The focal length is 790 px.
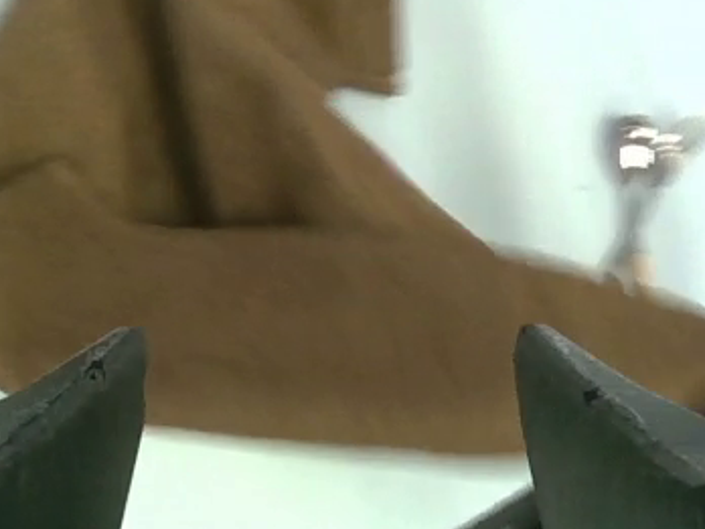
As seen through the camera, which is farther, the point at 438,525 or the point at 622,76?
the point at 622,76

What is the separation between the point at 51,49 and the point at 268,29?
8.9 cm

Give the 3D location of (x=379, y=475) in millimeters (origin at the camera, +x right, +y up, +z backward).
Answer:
(12, -107, -407)

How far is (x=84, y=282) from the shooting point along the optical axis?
287 mm

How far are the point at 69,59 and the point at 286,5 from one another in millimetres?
106

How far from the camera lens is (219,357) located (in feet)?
0.91

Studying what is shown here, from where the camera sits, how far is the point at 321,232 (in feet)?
0.94

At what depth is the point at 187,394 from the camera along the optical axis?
0.28 metres

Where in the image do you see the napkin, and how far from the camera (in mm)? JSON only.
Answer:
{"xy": [189, 205], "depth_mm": 330}

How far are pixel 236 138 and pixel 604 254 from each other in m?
0.32

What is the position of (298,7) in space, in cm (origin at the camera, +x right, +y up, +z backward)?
(-2.7, 12.5, -37.7)

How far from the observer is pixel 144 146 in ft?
1.08

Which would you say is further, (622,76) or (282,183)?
(622,76)

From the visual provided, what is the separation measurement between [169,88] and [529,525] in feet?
1.07

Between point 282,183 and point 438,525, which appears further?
point 438,525

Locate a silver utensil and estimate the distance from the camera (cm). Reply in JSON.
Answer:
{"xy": [637, 148], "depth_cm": 54.5}

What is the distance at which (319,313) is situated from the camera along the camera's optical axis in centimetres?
27.4

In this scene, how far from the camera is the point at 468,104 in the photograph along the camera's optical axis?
1.520ft

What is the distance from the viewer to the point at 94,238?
29.6 centimetres
